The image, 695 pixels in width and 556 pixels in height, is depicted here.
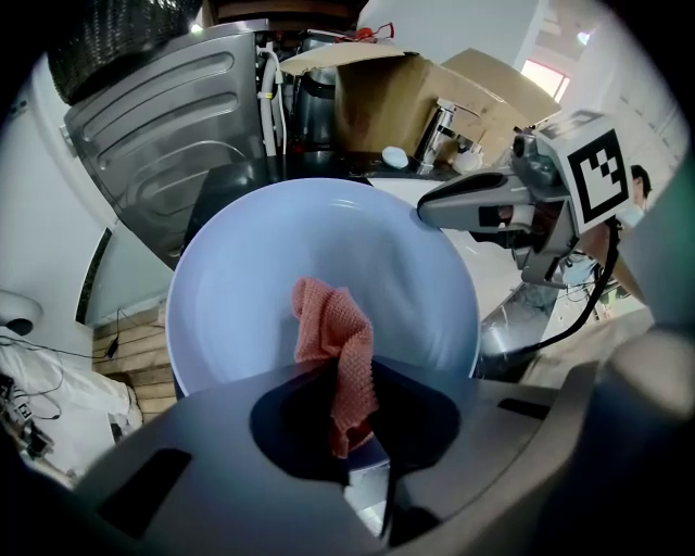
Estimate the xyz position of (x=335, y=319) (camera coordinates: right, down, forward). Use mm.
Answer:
(-10, 29, 108)

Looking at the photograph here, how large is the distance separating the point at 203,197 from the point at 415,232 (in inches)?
12.21

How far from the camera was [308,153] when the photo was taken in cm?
28.9

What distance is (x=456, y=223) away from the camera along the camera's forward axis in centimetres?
13.4

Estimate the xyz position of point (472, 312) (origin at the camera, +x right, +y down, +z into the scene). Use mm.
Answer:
(113, 32, 128)

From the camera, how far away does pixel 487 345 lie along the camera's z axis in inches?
6.13

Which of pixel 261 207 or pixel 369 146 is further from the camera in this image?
pixel 369 146

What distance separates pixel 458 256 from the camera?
0.492 feet

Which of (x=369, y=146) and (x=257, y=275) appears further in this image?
(x=369, y=146)

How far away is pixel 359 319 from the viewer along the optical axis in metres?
0.106

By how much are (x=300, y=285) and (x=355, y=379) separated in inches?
2.91

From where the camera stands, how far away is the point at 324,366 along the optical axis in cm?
8.5

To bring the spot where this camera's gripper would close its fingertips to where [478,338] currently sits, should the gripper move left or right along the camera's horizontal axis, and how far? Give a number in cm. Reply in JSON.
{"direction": "right", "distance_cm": 10.4}

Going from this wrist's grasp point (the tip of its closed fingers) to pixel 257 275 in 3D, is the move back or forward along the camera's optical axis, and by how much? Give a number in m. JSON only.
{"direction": "forward", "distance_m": 0.037}

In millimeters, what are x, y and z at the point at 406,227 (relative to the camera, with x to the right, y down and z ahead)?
(65, -57, 177)

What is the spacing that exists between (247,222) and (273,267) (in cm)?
5.7

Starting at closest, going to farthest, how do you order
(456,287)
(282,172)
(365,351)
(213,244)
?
(365,351)
(213,244)
(456,287)
(282,172)

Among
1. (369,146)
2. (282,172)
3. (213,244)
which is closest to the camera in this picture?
(213,244)

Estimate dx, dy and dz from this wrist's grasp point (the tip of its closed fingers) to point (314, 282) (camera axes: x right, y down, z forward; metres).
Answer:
(-0.033, -0.050, 0.007)

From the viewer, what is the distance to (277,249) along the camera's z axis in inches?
6.43

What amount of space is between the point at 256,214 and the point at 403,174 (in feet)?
1.017

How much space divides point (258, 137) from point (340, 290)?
1.522ft

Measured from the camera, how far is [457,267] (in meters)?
0.148

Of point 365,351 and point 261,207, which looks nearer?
point 365,351

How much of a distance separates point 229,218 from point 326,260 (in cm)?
10.8

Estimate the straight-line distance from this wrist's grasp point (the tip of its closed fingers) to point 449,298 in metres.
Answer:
0.101

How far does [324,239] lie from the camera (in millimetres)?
180
